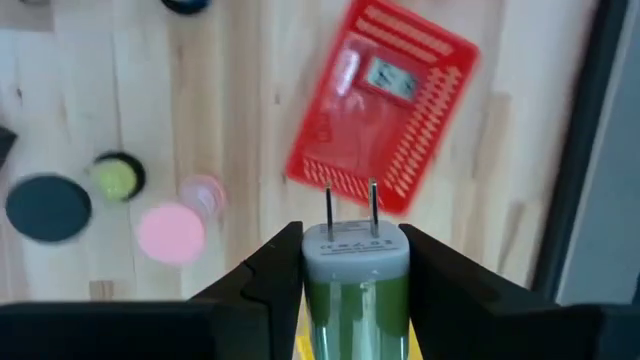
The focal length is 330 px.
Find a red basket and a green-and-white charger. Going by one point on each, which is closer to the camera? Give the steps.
Red basket: at (385, 105), depth ≈ 31.3 cm
Green-and-white charger: at (356, 275), depth ≈ 7.7 cm
Comparison: 7.7 < 31.3
Closer to the camera: green-and-white charger
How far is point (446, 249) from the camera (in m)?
0.084
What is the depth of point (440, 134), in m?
0.272
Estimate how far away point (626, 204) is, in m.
0.384
